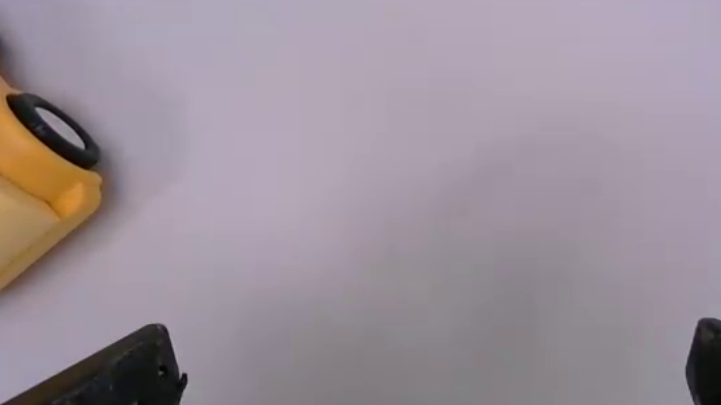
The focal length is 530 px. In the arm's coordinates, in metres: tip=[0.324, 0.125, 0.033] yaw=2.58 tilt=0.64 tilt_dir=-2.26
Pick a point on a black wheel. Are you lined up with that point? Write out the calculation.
Black wheel: at (51, 131)
Where the gripper would land, going straight down: (413, 312)
Offset right in the picture ≈ -0.098 m
Offset up in the picture ≈ 0.051 m
Picture right, in the arm's axes = (cos(yaw), sin(yaw)) = (cos(2.58), sin(2.58)) = (-0.846, 0.533)
Picture up, in the arm's axes = (-sin(yaw), cos(yaw)) = (-0.533, -0.846)
Move = offset right · picture right + offset up · picture up = -0.098 · (-0.846, 0.533) + 0.051 · (-0.533, -0.846) = (0.056, -0.095) m
Goal = tip + move = (0.324, 0.125) + (0.056, -0.095) = (0.380, 0.030) m
Distance to move = √(0.056² + (-0.095)²) = 0.110 m
Lined up (within 0.02 m)? 0.110 ≥ 0.02, so no
